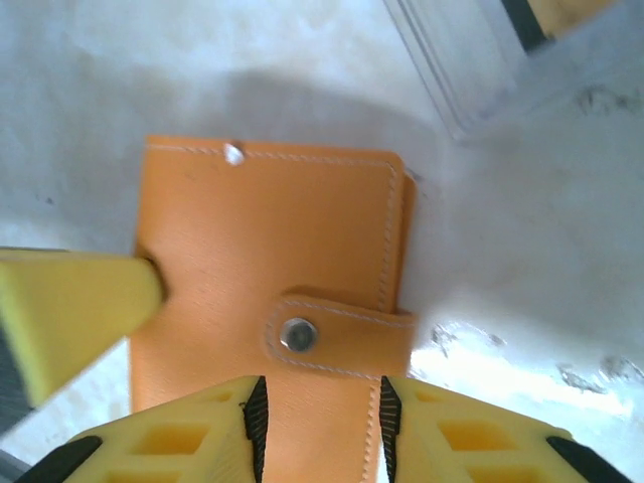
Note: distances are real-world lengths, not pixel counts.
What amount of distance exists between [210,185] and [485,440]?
89mm

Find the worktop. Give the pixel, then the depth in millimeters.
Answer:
[82, 79], 174 millimeters

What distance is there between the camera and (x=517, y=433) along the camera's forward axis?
6.4 cm

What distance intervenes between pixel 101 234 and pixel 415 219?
14.8 centimetres

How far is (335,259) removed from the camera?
0.109 meters

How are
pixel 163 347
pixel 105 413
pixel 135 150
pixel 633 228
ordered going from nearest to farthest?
1. pixel 633 228
2. pixel 163 347
3. pixel 135 150
4. pixel 105 413

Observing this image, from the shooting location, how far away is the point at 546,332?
11.2 cm

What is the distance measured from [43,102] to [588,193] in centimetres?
22.6

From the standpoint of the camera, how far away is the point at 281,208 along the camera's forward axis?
10.9cm

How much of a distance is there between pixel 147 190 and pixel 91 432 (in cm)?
6.9

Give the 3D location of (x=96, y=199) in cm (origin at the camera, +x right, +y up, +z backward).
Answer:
(-10.6, 2.2, -18.3)

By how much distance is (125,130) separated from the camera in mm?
168

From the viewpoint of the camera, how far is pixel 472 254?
117mm

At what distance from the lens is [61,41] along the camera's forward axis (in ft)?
0.573

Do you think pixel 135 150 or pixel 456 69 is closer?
pixel 456 69

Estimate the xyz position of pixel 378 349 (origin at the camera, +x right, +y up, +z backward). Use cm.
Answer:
(1.6, -2.9, -11.0)

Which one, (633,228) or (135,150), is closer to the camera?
(633,228)

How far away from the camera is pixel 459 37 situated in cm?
10.8
